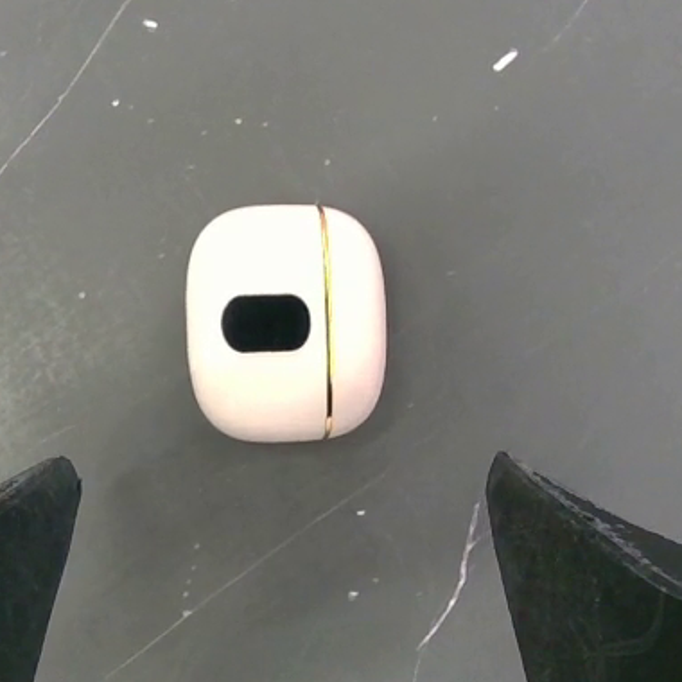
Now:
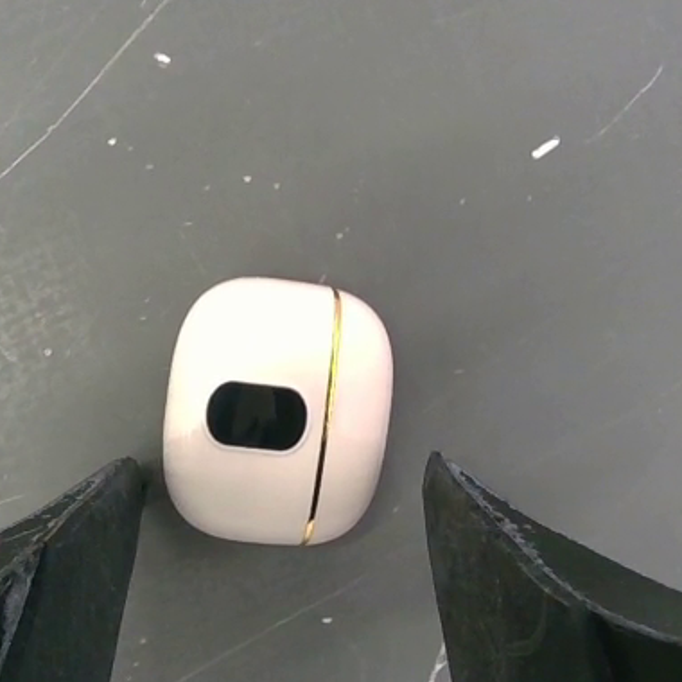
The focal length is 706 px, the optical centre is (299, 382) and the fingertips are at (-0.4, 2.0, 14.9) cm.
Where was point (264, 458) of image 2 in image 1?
[278, 360]
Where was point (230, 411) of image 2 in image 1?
[242, 322]
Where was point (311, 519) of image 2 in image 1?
[329, 415]
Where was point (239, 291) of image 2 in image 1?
[237, 218]
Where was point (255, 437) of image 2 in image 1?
[267, 341]
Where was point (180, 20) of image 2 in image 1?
out of view
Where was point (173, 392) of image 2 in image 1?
[190, 314]
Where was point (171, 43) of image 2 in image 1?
[156, 10]
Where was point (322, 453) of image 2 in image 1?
[328, 350]
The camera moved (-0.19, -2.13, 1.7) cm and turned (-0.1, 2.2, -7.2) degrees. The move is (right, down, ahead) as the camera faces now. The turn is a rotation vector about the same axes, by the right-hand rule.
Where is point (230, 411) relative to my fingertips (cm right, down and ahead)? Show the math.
In image 1: (242, 322)
Lens distortion: small
Without the rotation = (242, 322) rotated by (0.1, -2.2, 7.2) degrees = (223, 312)
Shift in y = 312 - 411 = -99 px
Pixels from centre = 312 - 382 = -70 px
Depth = (focal length * move down - pixels from centre * move ahead) / shift = (706 * (-2.13) - (-70) * 1.7) / (-99) = (-1503.78 - (-119)) / (-99) = -1384.78 / (-99) = 14.0 cm
Right of the camera = (x - centre x) * depth / focal length = (230 - 299) * 14.0 / 706 = -1.4 cm
Down from the camera = (y - centre y) * depth / focal length = (411 - 382) * 14.0 / 706 = 0.6 cm
From the fingertips = (right, down, depth) - fingertips = (-1.4, 0.6, 14.0) - (-0.4, 2.0, 14.9) = (-1.0, -1.4, -0.9) cm
Between the fingers? maybe
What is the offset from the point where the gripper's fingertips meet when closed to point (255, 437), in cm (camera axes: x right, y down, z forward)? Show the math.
In image 1: (267, 341)
Lens distortion: small
Without the rotation = (267, 341) rotated by (0.1, -2.2, 7.2) degrees = (245, 334)
Shift in y = 334 - 437 = -103 px
Pixels from centre = 334 - 382 = -48 px
Depth = (focal length * move down - pixels from centre * move ahead) / shift = (706 * (-2.13) - (-48) * 1.7) / (-103) = (-1503.78 - (-81.6)) / (-103) = -1422.18 / (-103) = 13.8 cm
Right of the camera = (x - centre x) * depth / focal length = (255 - 299) * 13.8 / 706 = -0.9 cm
Down from the camera = (y - centre y) * depth / focal length = (437 - 382) * 13.8 / 706 = 1.1 cm
From the fingertips = (right, down, depth) - fingertips = (-0.9, 1.1, 13.8) - (-0.4, 2.0, 14.9) = (-0.5, -0.9, -1.1) cm
Between the fingers? maybe
